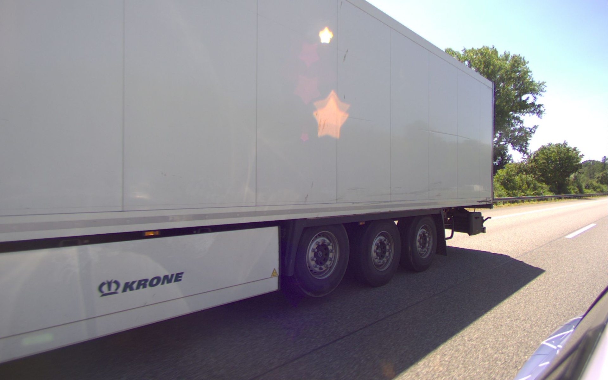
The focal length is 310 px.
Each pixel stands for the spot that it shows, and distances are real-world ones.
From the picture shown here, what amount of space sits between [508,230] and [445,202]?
6.65 m

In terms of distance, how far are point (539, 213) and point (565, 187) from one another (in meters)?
44.2

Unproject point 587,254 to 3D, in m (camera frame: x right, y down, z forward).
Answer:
(6.41, 1.46, 7.01)

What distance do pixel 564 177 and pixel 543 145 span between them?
600 centimetres

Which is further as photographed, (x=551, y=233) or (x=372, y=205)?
(x=551, y=233)

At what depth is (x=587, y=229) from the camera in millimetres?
11253

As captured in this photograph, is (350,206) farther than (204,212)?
Yes

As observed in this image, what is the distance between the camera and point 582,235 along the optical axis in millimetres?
9685

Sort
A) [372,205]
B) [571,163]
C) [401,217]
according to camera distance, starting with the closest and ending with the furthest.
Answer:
[372,205] < [401,217] < [571,163]

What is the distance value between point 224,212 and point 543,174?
212 ft

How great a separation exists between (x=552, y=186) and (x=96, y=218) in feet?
207

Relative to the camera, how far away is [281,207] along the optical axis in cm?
325

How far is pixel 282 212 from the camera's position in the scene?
3424mm

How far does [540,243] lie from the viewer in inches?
323

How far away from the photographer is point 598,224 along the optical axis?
1260 centimetres

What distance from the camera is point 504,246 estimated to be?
312 inches

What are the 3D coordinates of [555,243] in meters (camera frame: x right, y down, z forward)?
(6.82, 1.47, 8.39)

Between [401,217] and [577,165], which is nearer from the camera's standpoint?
[401,217]

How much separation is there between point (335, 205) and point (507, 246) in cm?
635

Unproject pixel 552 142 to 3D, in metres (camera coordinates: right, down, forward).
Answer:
(44.20, -7.34, 54.97)

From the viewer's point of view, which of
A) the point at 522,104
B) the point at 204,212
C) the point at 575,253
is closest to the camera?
the point at 204,212

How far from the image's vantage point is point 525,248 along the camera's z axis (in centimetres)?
764

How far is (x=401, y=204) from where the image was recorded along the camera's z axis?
16.1 ft
